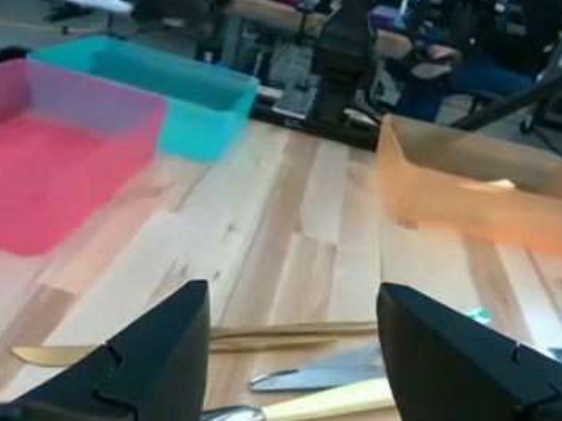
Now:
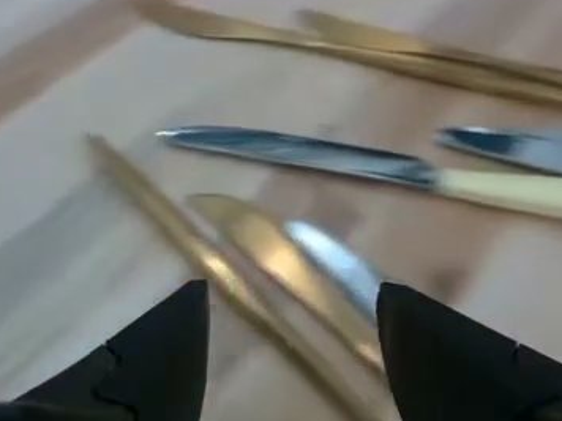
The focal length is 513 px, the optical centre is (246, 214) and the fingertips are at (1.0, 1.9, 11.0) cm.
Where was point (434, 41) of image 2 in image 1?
[223, 326]
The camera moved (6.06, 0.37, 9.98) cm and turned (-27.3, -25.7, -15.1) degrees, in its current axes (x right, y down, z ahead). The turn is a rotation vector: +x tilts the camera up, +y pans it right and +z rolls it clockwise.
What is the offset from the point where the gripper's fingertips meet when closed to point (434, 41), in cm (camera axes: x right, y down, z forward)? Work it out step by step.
Same point in image 1: (223, 326)
Lens distortion: small
Without the rotation = (223, 326) rotated by (27.3, 25.7, 15.1) degrees = (471, 97)
Shift in y = 97 - 41 = 56 px
Pixels from centre = 97 - 214 = -117 px
Depth = (focal length * move down - pixels from centre * move ahead) / shift = (513 * 0.37 - (-117) * 9.98) / 56 = (189.81 - (-1167.66)) / 56 = 1357.47 / 56 = 24.2 cm
Right of the camera = (x - centre x) * depth / focal length = (434 - 246) * 24.2 / 513 = 8.9 cm
Down from the camera = (y - centre y) * depth / focal length = (41 - 214) * 24.2 / 513 = -8.2 cm
From the fingertips = (right, down, depth) - fingertips = (8.9, -8.2, 24.2) - (1.0, 1.9, 11.0) = (7.9, -10.1, 13.2) cm
Would the fingertips close on that exact spot? no
